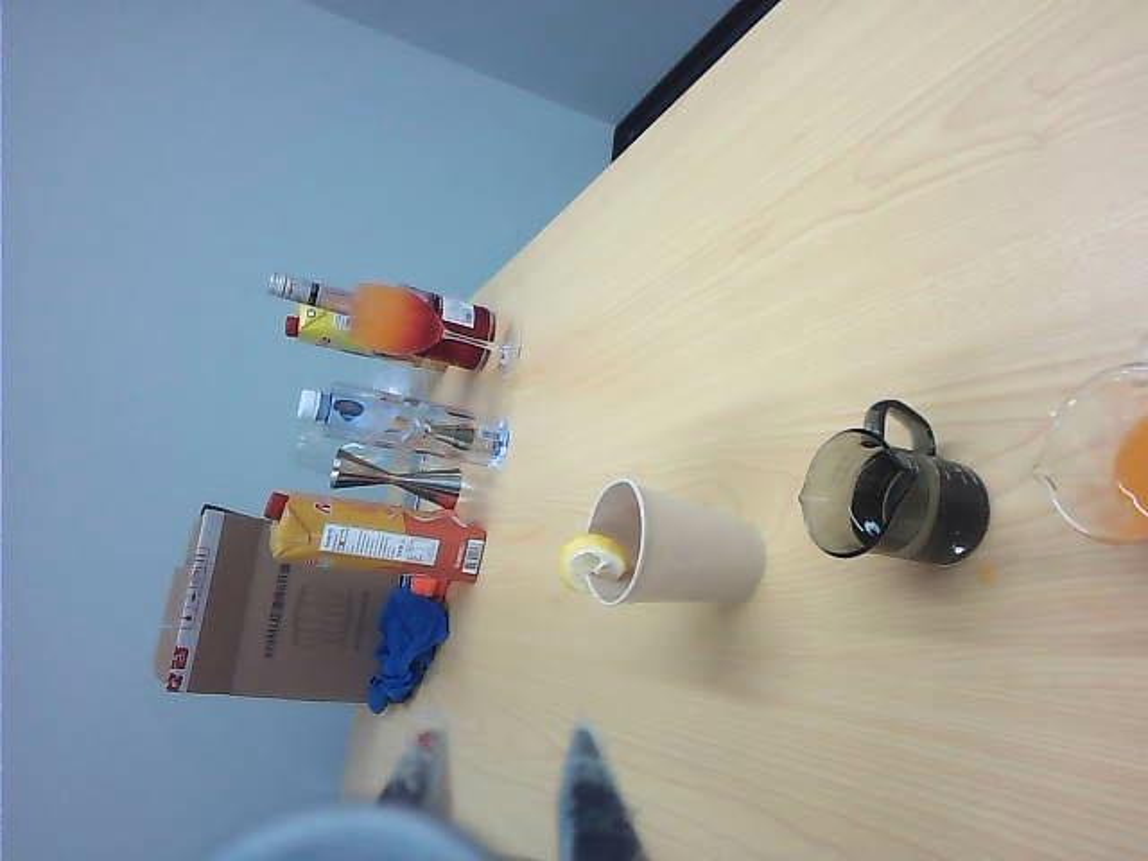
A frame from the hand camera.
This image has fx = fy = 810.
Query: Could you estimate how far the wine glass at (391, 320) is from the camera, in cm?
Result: 95.2
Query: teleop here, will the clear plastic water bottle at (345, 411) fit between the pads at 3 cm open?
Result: nope
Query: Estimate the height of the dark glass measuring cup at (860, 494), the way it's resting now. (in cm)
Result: 5.8
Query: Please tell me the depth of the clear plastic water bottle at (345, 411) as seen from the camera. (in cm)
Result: 94.9
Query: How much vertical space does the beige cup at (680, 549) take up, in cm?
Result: 9.4
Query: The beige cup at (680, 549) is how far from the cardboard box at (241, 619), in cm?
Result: 90.5
